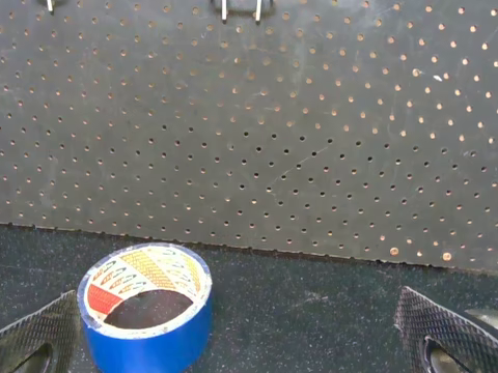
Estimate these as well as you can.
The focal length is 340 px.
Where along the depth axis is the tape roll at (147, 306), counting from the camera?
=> The tape roll at (147, 306) sits about 11.1 in away.
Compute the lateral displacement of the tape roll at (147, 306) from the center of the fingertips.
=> Should be 3.1 in to the left.
